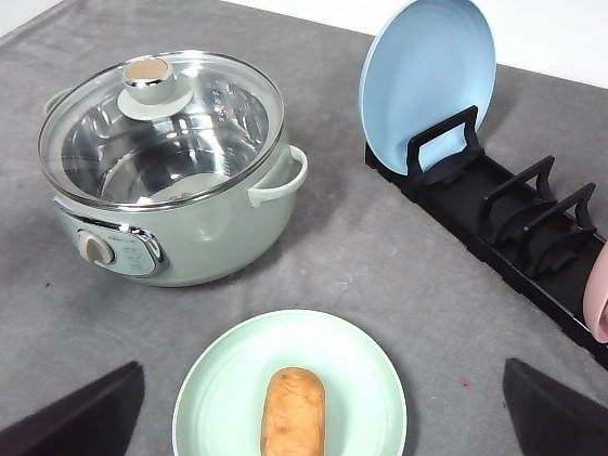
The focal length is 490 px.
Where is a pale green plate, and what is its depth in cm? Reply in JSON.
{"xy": [217, 421], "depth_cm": 43.7}
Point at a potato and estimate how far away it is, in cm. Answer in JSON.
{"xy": [294, 405], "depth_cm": 40.2}
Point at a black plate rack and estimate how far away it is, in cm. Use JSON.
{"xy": [511, 222], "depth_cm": 55.0}
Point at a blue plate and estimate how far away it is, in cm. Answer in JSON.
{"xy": [428, 67], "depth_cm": 57.4}
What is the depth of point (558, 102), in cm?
70.8
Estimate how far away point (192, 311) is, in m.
0.52
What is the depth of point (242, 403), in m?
0.45
